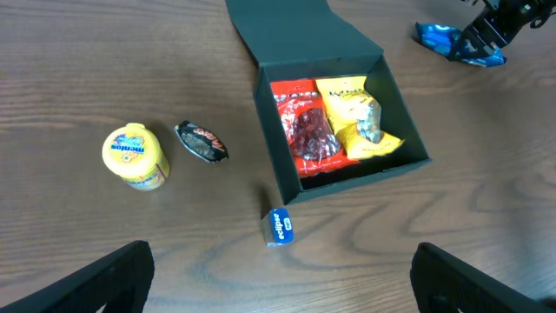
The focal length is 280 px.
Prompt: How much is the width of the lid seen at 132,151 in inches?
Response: 2

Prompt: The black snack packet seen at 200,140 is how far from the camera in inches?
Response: 15

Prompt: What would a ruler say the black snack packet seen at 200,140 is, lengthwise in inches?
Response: 3

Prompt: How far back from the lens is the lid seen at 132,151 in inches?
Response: 12

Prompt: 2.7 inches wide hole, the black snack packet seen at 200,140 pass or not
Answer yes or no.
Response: yes

